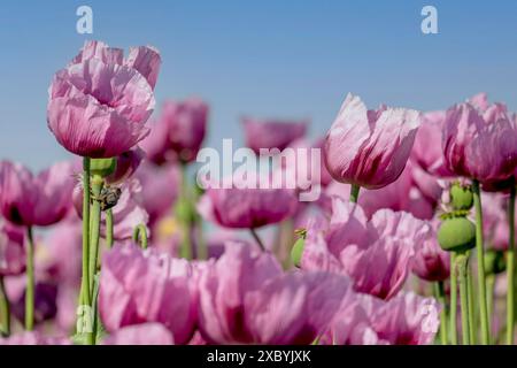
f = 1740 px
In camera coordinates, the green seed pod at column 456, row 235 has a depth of 1.51 metres.
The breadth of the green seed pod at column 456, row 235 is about 0.03 metres.
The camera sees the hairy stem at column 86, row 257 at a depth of 1.20 metres.
